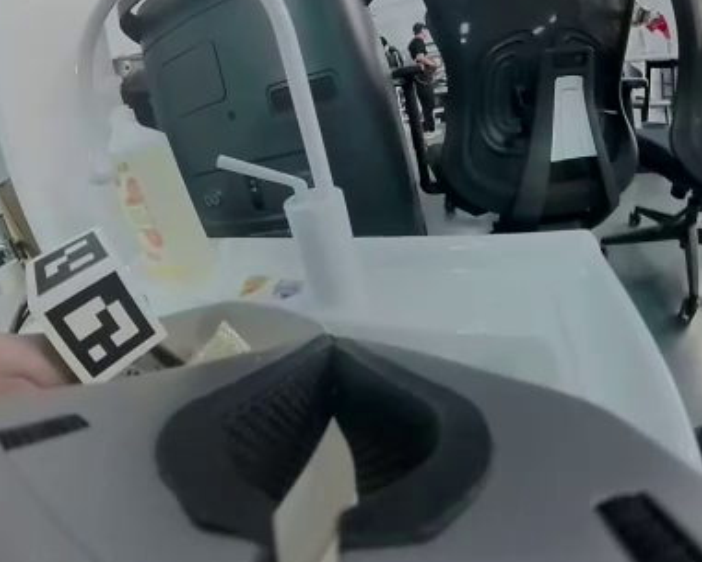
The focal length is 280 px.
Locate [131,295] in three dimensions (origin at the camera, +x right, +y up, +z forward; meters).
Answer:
(-0.139, -0.017, 0.154)

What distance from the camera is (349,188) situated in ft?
1.62

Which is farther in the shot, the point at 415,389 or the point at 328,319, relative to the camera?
the point at 328,319

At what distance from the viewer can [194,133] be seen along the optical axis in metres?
0.46

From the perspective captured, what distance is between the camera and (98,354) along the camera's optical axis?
14.3 cm

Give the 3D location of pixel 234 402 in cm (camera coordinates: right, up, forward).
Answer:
(-3.0, -3.4, 7.2)

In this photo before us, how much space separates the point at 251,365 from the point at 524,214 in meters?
0.57

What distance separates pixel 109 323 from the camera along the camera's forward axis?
0.479 feet

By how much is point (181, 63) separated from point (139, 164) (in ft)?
1.01

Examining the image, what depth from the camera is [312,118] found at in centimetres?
19.0

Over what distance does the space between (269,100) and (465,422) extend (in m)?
0.51

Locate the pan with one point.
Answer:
(314, 518)

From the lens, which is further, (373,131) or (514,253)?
(373,131)

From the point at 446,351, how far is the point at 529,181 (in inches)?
16.85

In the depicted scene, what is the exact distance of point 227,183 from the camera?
1.680ft

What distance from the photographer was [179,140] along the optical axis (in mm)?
478

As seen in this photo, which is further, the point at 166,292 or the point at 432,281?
the point at 166,292

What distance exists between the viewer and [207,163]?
0.49m
